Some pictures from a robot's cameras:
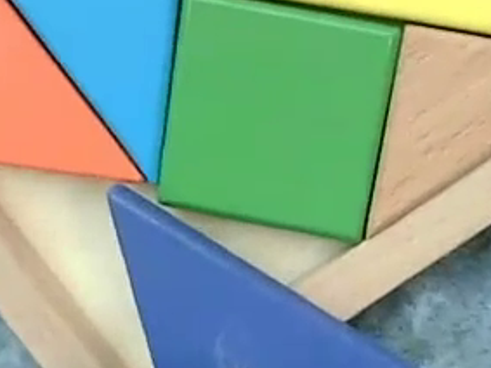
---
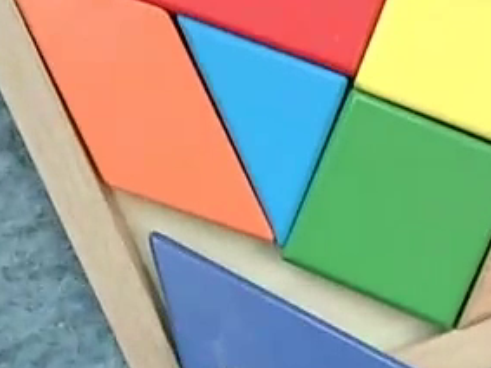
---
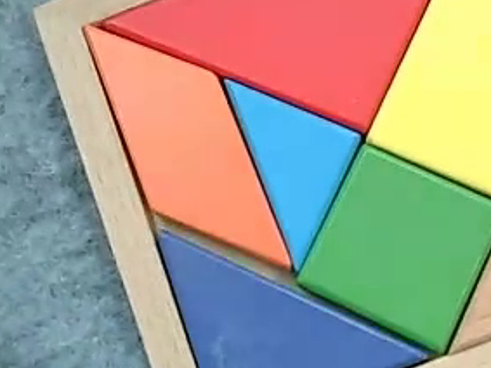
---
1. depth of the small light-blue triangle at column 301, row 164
17.7 centimetres
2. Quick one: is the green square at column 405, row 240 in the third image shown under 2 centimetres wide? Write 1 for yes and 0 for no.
0
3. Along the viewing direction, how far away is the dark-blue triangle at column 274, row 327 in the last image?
17.3 centimetres
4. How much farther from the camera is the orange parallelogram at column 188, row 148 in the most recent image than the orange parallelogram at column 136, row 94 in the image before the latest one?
2.9 centimetres
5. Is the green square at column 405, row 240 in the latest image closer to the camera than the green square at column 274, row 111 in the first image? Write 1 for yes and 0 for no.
0
